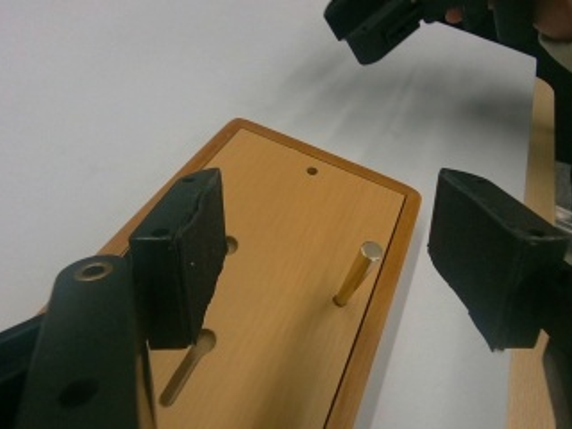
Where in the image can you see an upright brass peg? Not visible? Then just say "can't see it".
(x=358, y=272)
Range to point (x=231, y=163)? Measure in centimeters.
Roughly 21.0 cm
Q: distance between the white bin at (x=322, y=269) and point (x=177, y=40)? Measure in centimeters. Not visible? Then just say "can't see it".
can't see it
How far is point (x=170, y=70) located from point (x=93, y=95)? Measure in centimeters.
Roughly 6.0 cm
